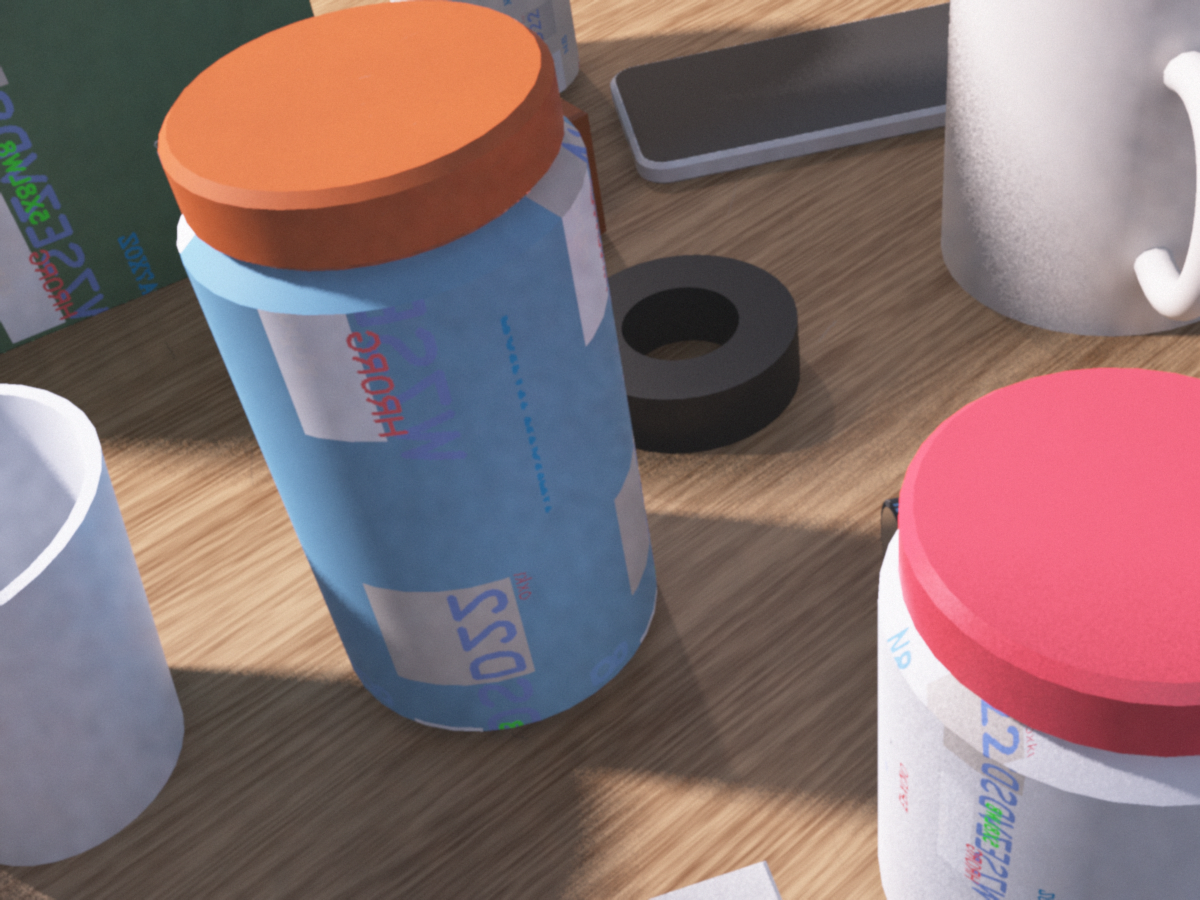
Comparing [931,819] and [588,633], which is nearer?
[931,819]

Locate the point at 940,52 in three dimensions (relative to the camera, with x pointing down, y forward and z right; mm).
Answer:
(-140, 478, 120)

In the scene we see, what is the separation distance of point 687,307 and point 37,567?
0.20 meters

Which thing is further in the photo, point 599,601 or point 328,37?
point 599,601

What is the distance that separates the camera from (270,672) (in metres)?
0.32

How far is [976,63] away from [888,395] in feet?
0.29

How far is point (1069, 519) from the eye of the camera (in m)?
0.19

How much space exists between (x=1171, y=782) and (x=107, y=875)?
0.21m

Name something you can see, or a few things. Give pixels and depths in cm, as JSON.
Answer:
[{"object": "jar", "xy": [425, 349], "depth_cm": 22.4}]

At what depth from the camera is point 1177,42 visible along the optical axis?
310mm

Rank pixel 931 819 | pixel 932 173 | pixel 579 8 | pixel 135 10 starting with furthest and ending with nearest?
pixel 579 8, pixel 932 173, pixel 135 10, pixel 931 819

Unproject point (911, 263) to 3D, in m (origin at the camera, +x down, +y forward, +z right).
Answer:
(-0.055, 0.405, 0.093)

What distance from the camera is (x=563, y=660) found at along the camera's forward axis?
0.936ft

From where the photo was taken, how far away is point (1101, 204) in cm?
34.2

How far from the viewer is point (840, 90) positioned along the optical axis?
0.47m

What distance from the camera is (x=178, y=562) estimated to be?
354 mm

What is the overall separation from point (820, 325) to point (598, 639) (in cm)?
14.1

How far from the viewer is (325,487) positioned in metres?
0.25
